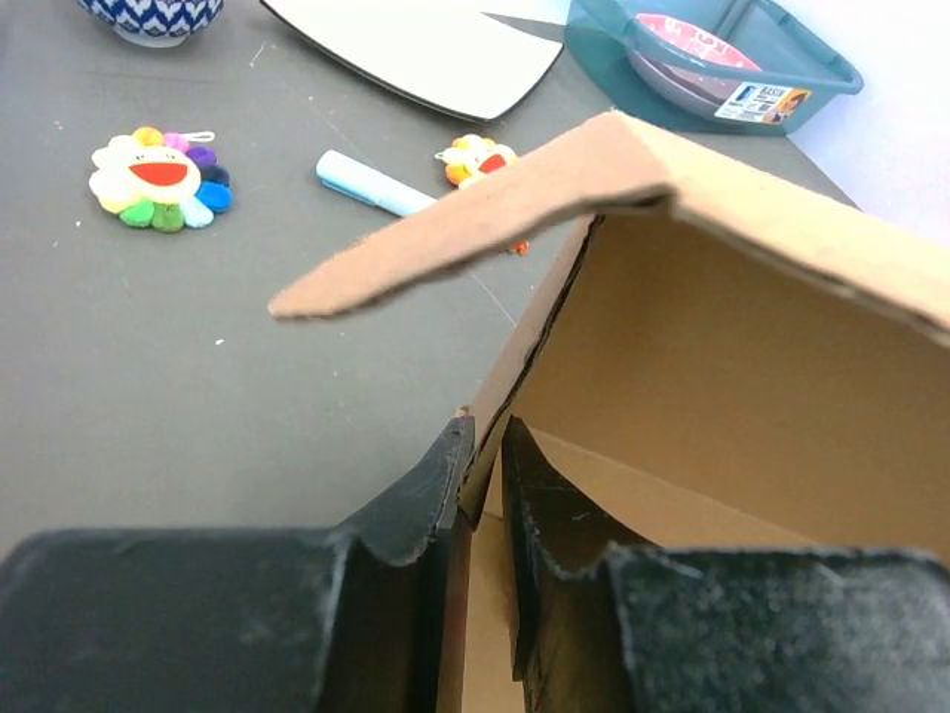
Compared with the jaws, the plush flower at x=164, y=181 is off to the left.
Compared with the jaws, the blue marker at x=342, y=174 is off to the left.
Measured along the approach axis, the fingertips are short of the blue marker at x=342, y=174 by 10 in.
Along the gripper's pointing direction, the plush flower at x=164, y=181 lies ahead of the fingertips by 8 in.
